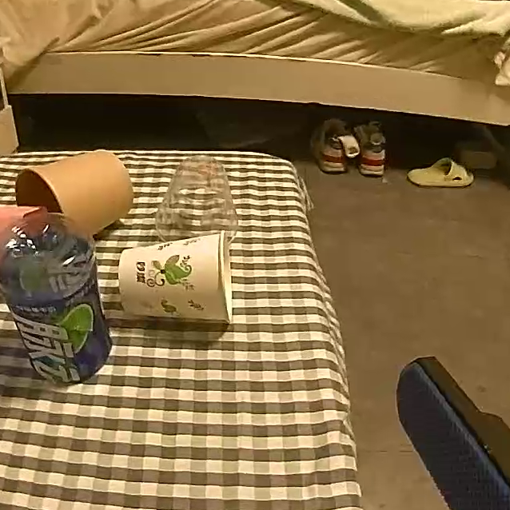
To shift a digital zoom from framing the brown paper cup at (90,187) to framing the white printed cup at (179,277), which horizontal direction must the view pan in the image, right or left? right
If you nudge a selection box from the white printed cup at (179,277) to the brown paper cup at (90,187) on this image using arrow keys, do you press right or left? left
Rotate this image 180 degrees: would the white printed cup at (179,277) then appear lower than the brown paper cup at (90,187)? no
